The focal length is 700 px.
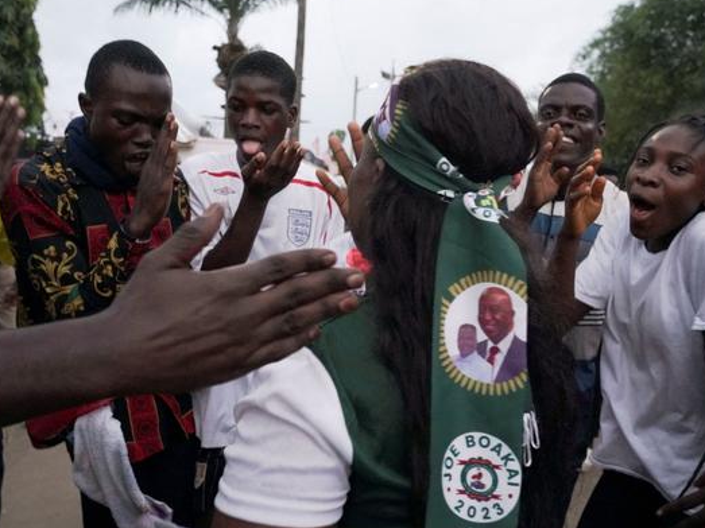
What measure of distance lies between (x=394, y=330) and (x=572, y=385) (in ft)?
1.40

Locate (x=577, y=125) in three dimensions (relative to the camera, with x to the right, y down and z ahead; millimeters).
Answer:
(1211, -745, 3773)

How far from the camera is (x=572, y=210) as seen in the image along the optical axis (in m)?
2.37

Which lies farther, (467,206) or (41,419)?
(41,419)

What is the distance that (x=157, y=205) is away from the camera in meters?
2.23

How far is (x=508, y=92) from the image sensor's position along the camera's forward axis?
1.36 meters

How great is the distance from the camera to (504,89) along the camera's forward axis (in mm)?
1359

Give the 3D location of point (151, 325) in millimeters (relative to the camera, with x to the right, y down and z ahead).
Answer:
(-252, 77, 869)

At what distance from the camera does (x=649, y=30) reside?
22.4 metres

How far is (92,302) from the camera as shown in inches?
86.7

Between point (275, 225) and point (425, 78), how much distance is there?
1792 millimetres

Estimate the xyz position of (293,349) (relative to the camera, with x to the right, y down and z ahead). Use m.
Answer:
(-0.08, 0.11, 0.92)

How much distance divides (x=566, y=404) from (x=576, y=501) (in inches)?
130

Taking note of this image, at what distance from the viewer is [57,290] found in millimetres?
2185

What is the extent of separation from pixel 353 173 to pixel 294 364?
49 cm

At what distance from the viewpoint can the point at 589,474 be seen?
4.77 meters

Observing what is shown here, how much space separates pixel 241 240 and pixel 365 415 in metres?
1.53

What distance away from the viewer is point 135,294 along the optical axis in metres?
0.89

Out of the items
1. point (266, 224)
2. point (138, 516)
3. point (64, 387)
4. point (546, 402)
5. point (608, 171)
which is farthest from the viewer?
point (608, 171)

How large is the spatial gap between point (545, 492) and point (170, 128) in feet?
5.38

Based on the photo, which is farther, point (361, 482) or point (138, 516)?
point (138, 516)

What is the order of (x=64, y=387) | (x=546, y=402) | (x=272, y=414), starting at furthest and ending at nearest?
(x=546, y=402) → (x=272, y=414) → (x=64, y=387)

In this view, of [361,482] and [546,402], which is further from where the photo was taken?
[546,402]
